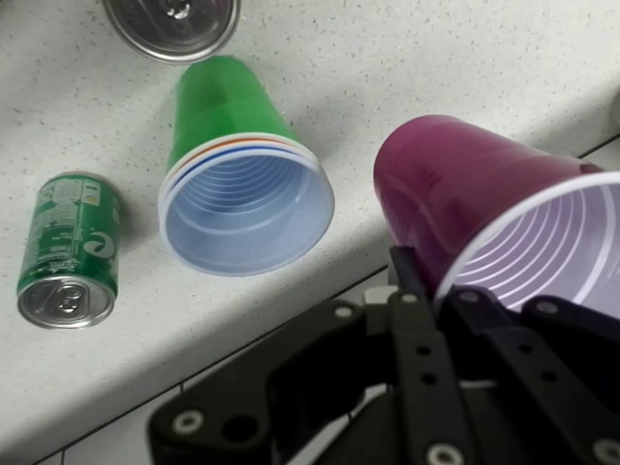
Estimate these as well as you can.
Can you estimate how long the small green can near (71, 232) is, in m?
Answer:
0.112 metres
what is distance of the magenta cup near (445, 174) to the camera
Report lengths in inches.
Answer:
6.2 inches
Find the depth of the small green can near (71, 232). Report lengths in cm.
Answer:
30.5 centimetres
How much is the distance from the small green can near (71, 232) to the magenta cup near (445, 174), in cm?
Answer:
25.2 centimetres
